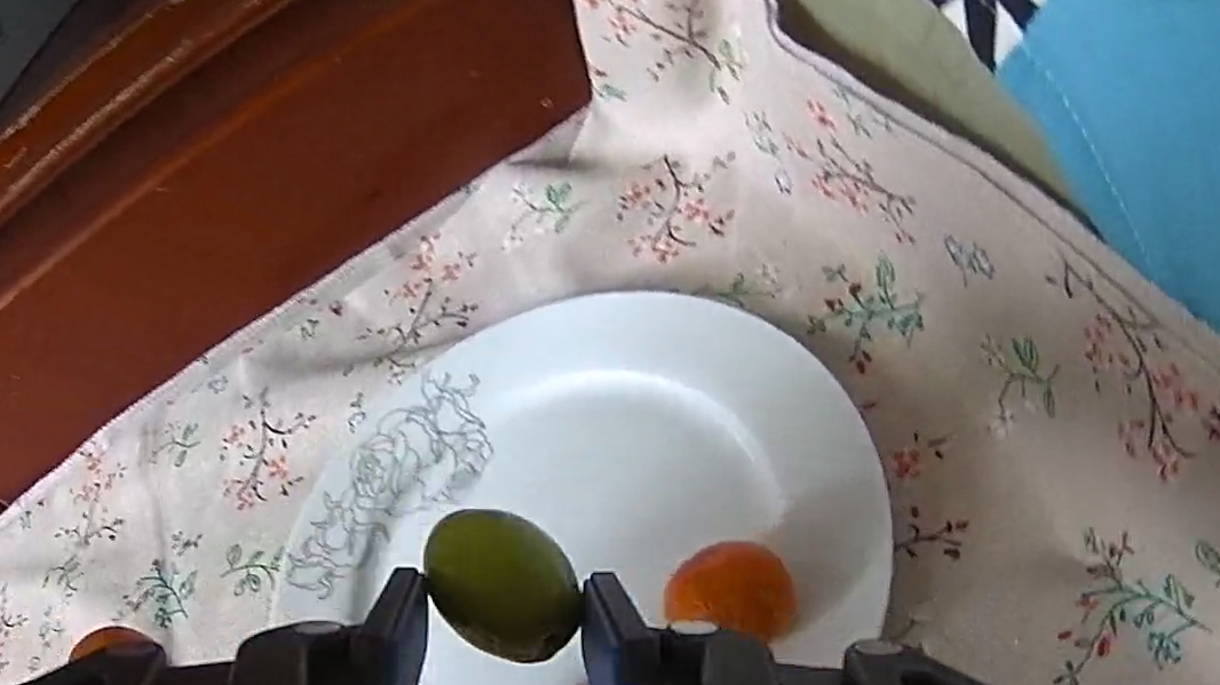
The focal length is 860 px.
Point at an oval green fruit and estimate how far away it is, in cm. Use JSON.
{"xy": [500, 586], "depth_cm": 14.1}
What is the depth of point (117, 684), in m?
0.08
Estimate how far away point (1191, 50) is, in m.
0.09
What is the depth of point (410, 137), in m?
0.36
